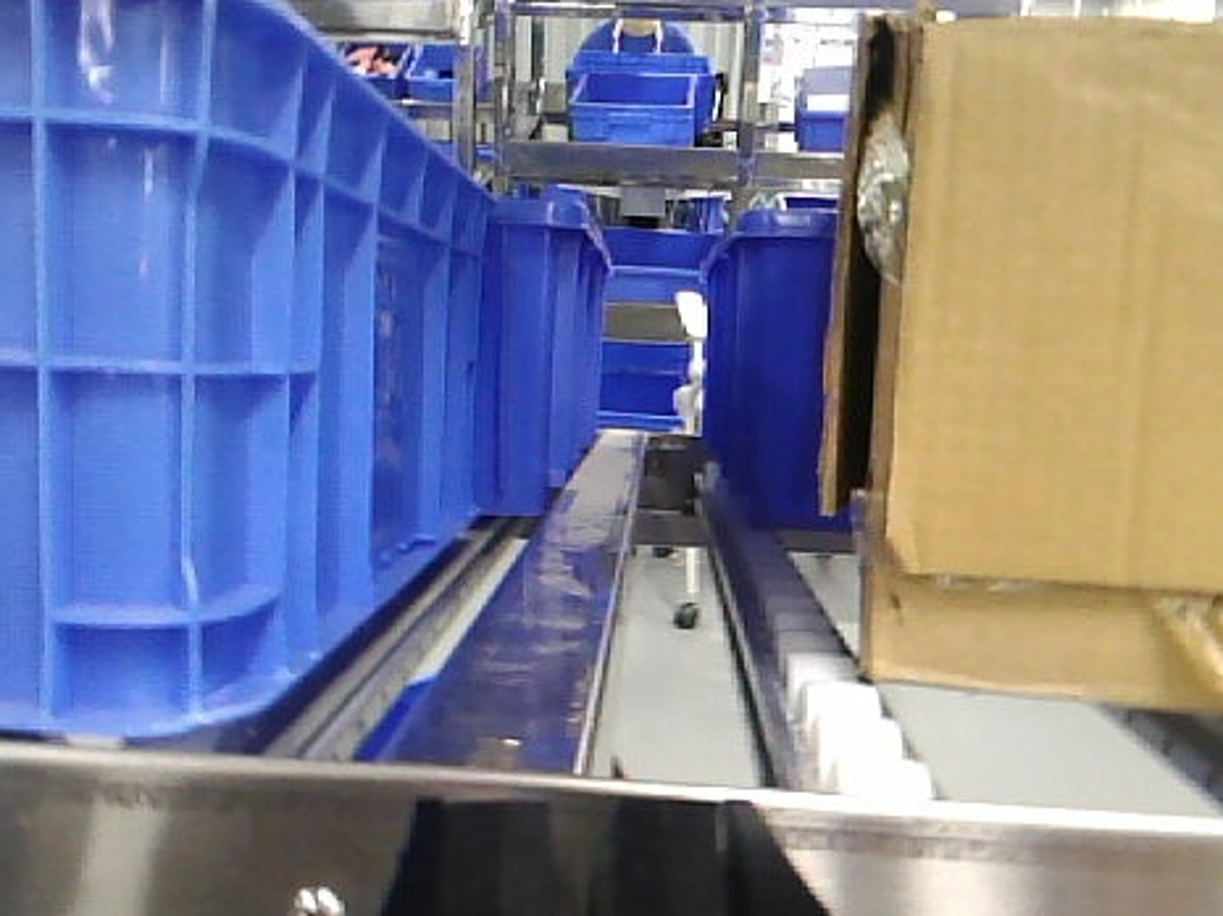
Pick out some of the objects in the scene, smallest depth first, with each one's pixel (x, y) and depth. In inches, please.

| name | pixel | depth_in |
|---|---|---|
| blue plastic bin | [771, 282] | 27.5 |
| blue plastic bin | [543, 306] | 27.7 |

